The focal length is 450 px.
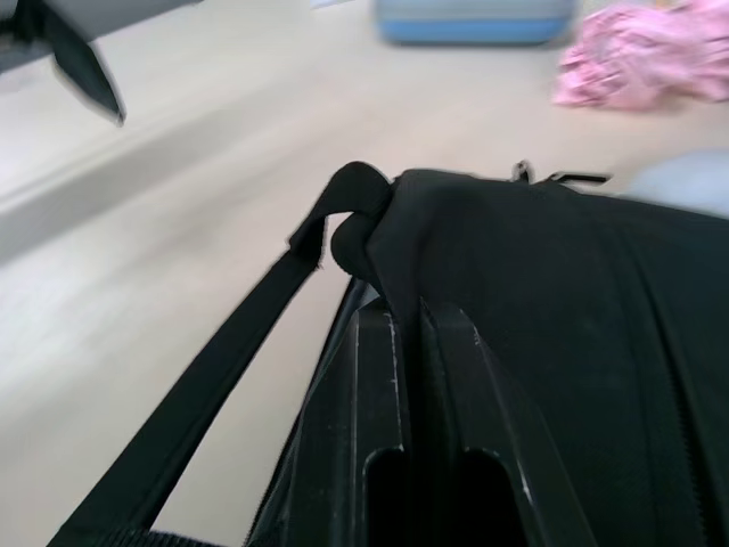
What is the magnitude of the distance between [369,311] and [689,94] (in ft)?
1.33

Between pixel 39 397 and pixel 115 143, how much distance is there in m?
0.24

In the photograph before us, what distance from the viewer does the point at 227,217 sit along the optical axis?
0.31 metres

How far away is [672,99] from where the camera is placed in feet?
1.18

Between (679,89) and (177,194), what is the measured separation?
0.40 metres

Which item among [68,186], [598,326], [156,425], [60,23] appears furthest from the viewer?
[68,186]

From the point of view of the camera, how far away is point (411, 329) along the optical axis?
86 mm

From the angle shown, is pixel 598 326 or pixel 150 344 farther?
pixel 150 344

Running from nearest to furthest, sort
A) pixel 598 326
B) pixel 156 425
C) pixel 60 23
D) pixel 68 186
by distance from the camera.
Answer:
1. pixel 156 425
2. pixel 598 326
3. pixel 60 23
4. pixel 68 186

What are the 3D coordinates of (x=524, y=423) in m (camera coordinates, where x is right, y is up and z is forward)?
(0.022, -0.021, 0.062)

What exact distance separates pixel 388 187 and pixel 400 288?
0.120 ft

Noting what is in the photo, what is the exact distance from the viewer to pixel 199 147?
363 mm

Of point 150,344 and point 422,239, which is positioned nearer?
point 422,239

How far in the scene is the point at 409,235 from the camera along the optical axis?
0.364ft

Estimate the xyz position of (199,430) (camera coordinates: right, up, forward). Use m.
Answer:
(-0.032, -0.031, 0.086)

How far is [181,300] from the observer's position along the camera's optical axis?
0.853 feet

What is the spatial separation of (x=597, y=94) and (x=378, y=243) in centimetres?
33.6

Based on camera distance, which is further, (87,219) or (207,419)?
(87,219)

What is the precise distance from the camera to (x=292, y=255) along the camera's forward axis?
127 mm

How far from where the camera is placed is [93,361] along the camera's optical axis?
23.7 cm

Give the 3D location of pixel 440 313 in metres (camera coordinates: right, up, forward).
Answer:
(0.014, -0.008, 0.083)

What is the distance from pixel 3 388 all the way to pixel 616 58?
1.489 feet

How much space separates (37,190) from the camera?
344 millimetres
